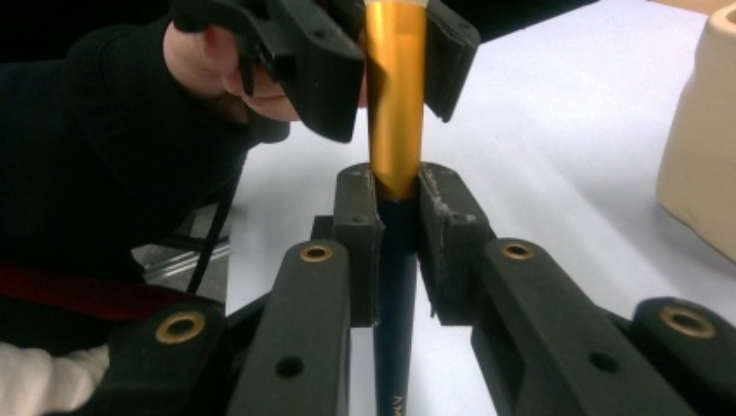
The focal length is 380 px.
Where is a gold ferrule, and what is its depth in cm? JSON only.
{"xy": [394, 18], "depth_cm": 8.1}
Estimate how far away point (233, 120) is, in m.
0.24
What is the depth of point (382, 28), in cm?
8.2
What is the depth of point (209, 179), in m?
0.27
